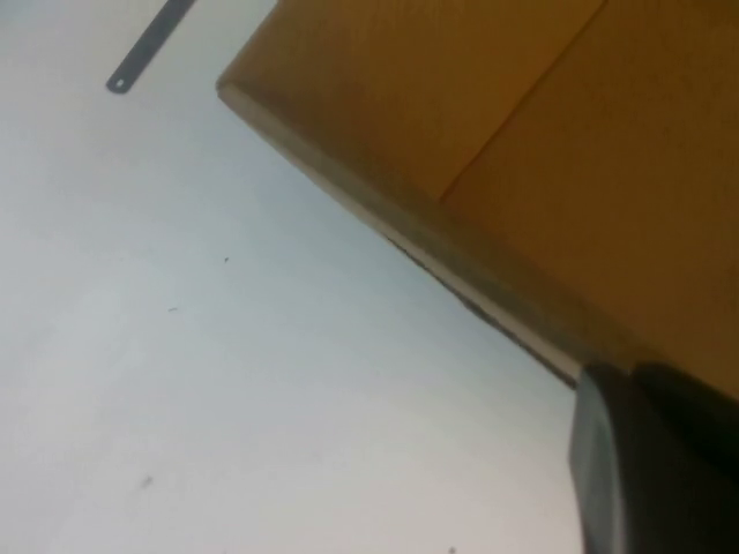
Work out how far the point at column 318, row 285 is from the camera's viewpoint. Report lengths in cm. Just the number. 46.6
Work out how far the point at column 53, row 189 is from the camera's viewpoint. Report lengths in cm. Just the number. 58.4
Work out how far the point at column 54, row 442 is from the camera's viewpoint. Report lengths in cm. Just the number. 48.0
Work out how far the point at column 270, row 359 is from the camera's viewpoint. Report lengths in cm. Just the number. 45.4
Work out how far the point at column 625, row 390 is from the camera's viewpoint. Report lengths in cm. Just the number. 10.2
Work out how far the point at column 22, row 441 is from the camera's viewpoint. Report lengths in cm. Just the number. 48.9
